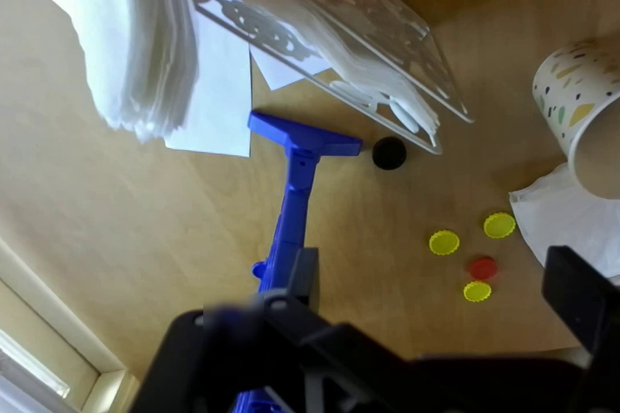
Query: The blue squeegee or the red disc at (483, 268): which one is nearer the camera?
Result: The blue squeegee.
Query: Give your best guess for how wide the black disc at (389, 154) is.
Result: About 0.032 metres.
